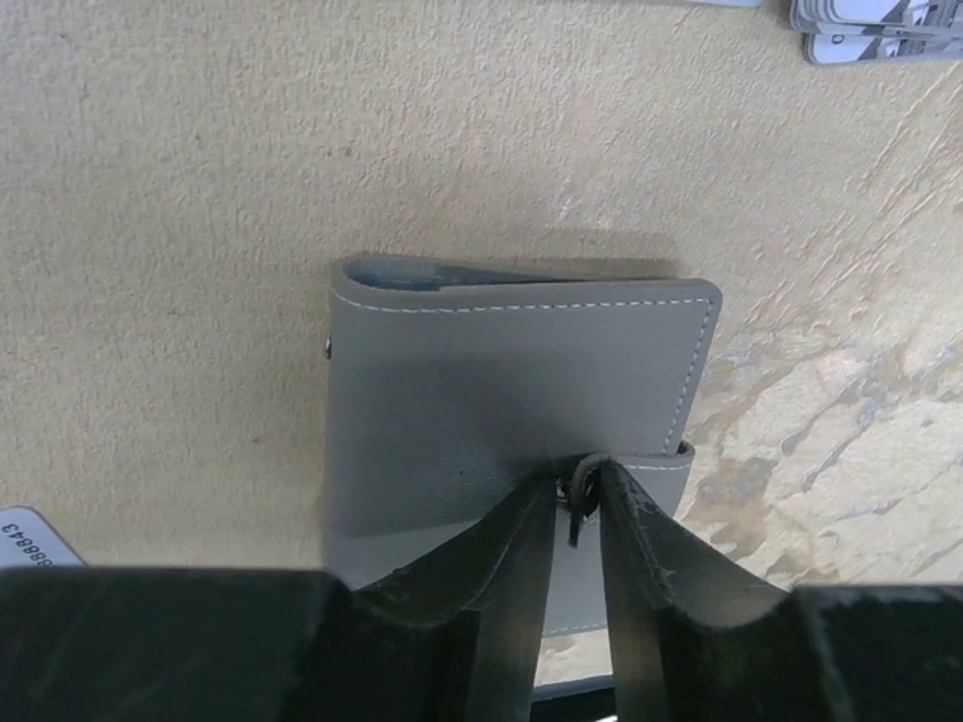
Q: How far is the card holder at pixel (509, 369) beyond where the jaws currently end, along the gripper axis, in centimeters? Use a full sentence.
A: Counting only the direction the gripper points, the card holder at pixel (509, 369) is ahead of the jaw tips by 0.6 centimeters.
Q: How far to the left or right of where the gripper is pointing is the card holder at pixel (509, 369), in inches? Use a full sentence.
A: With respect to the gripper tips, the lateral displacement of the card holder at pixel (509, 369) is 0.4 inches left.
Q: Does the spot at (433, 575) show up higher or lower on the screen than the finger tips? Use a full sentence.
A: The spot at (433, 575) is lower in the 2D image.
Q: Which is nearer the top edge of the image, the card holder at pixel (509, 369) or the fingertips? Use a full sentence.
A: The card holder at pixel (509, 369) is closer to the top edge than the fingertips.
